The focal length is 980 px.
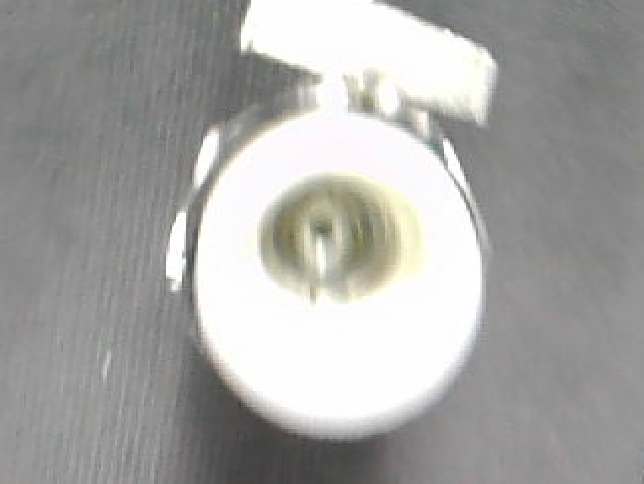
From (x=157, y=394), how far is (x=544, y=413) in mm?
95

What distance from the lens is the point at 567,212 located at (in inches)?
9.45

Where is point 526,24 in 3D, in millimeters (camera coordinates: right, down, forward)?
(50, -53, 236)

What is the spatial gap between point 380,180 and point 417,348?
0.032 m

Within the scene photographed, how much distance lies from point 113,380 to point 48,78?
0.076m

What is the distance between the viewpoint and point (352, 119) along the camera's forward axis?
0.601 ft

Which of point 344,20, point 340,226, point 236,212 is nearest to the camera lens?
point 236,212

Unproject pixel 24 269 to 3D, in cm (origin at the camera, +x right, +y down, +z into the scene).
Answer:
(-7.3, 0.7, 24.2)

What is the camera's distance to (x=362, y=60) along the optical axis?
220 millimetres

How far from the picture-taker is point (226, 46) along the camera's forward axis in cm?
23.7

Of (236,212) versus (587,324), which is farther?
(587,324)

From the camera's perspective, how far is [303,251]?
203mm

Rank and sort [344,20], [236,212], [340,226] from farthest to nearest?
[344,20], [340,226], [236,212]

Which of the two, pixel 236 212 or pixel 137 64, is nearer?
pixel 236 212

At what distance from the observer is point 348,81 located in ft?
0.665

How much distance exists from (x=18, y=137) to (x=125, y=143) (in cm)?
2.6

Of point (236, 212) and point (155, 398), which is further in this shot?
point (155, 398)

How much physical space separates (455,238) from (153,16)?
10.5 cm

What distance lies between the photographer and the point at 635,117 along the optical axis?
0.239 metres

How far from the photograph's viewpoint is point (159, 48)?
236 mm

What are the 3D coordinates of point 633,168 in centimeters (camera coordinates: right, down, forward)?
(7.6, -1.8, 24.0)

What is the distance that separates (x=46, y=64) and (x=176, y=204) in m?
0.046

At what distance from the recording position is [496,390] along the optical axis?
24.4 cm
